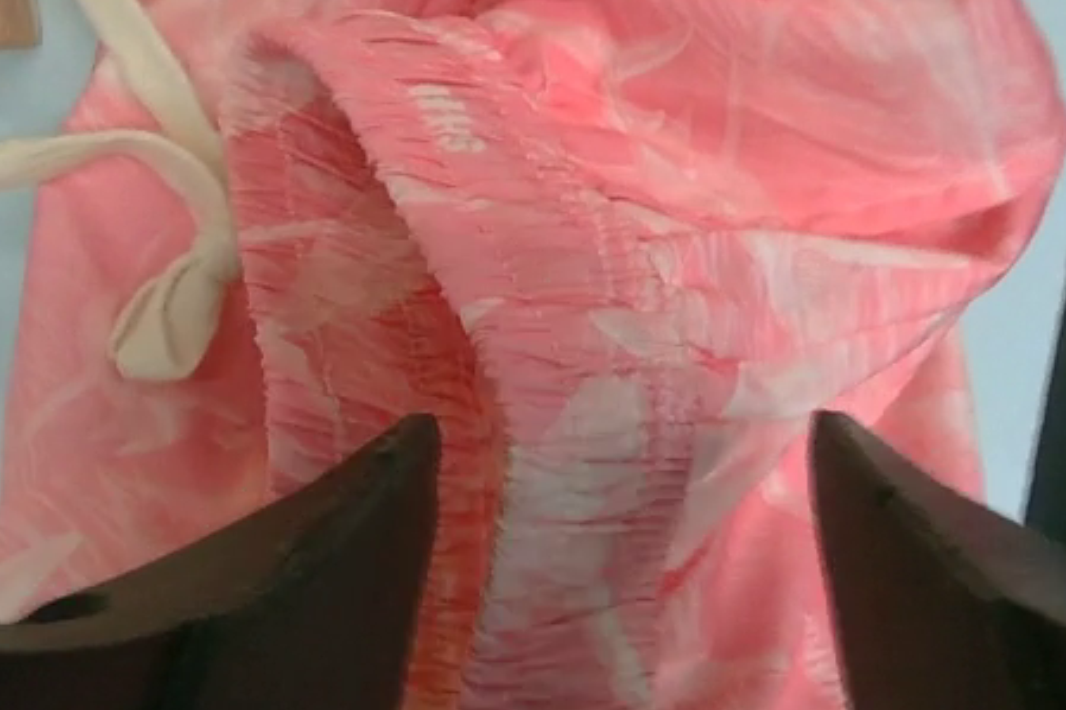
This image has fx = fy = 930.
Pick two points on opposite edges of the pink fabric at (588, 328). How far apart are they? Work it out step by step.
True span: about 20.6 cm
Edges: (33, 268), (962, 369)
Span in the image = sqrt((962 - 33)^2 + (369 - 268)^2) = 934 px
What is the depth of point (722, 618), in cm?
17.8
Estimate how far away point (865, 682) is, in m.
0.117
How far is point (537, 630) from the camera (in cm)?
14.9
